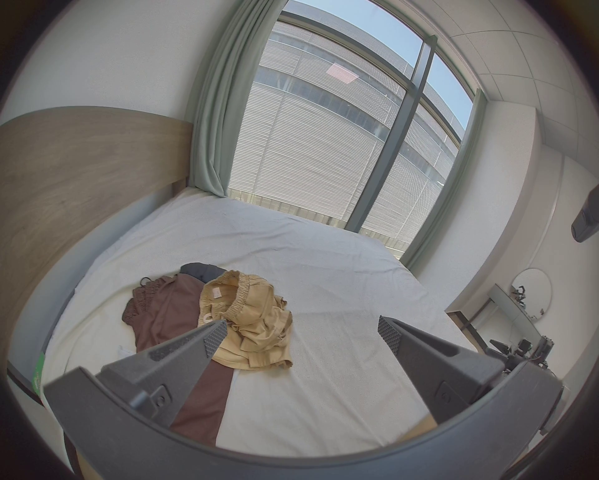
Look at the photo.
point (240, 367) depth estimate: 0.31 metres.
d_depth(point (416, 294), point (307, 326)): 0.46 metres.
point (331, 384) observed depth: 0.35 metres.
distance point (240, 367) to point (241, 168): 1.30 metres.
